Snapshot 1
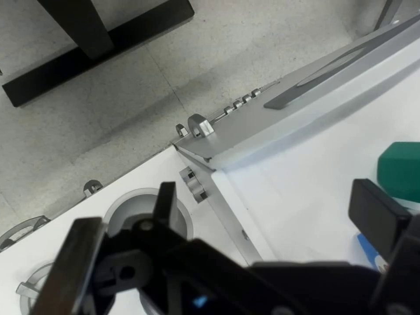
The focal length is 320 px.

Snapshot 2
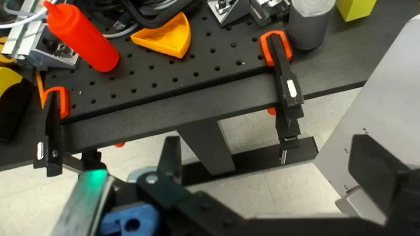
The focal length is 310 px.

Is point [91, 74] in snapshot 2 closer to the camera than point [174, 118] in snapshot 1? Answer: Yes.
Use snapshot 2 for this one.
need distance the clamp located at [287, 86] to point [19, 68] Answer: 34.8 cm.
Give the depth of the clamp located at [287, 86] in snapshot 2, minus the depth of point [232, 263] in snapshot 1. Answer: 23.1 cm.
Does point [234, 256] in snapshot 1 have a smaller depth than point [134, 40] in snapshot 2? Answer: No.
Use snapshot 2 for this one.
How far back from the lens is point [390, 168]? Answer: 12.7 cm.
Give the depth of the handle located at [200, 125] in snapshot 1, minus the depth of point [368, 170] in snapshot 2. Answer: 22.7 cm.
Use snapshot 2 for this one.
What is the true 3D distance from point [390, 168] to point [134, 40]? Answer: 32.6 cm.
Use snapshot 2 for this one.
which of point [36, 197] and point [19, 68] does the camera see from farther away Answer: Point [36, 197].
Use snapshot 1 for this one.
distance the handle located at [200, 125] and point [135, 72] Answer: 73.1 cm.
